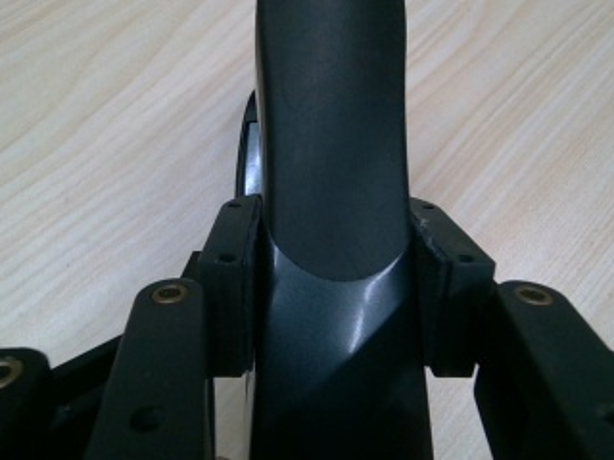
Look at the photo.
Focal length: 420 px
Query: What's the camera depth reading for the black stapler near (334,144)?
[A] 5.5 inches
[B] 3.7 inches
[C] 2.5 inches
[D] 1.7 inches
Result: [B] 3.7 inches
Query: Which one's nearer, the spot at pixel (325,75) or the spot at pixel (597,411)?
[A] the spot at pixel (325,75)
[B] the spot at pixel (597,411)
Result: [B] the spot at pixel (597,411)
Query: Estimate how far from the lens the spot at pixel (127,240) is.
[A] 11.6 inches
[B] 6.5 inches
Result: [B] 6.5 inches
Query: Could you tell me how far apart the black stapler near (334,144) and the spot at pixel (22,334) really are?
[A] 5.4 inches
[B] 2.8 inches
Result: [A] 5.4 inches
Query: The spot at pixel (22,334) — depth?
[A] 2.2 inches
[B] 3.6 inches
[C] 5.9 inches
Result: [C] 5.9 inches
Query: The spot at pixel (283,94) further away than the spot at pixel (584,20)?
[A] No
[B] Yes
Result: [A] No
Query: What's the distance from my viewpoint to the spot at pixel (384,229)?
[A] 34.5 inches
[B] 7.7 inches
[C] 16.3 inches
[D] 3.6 inches
Result: [D] 3.6 inches
